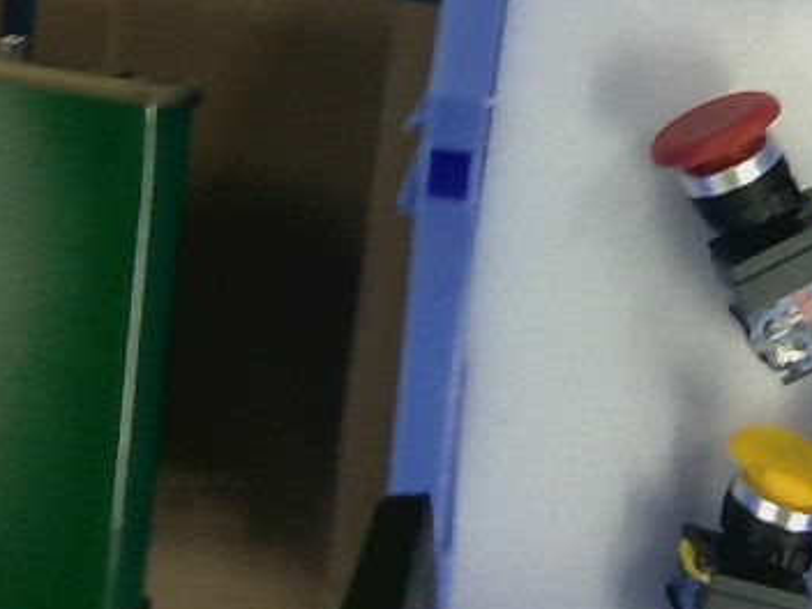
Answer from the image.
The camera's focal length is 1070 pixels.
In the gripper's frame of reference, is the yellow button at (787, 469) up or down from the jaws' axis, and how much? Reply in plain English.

The up/down offset of the yellow button at (787, 469) from the tool axis, in the gripper's frame, is 1.9 inches down.

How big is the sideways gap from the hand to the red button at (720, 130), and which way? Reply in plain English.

About 1.3 inches right, I think.

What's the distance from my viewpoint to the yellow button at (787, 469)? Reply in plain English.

The yellow button at (787, 469) sits about 12.3 inches away.

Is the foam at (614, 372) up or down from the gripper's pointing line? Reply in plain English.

In the gripper's frame, the vertical direction toward the foam at (614, 372) is down.

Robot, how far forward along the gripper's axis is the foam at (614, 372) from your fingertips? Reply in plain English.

Roughly 6.7 inches.

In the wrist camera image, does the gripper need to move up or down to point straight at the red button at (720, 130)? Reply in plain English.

Needs to go up.

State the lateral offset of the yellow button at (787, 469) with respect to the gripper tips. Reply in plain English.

It comes to 2.2 inches right.

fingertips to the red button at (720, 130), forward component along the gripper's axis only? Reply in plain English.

Approximately 5.4 inches.

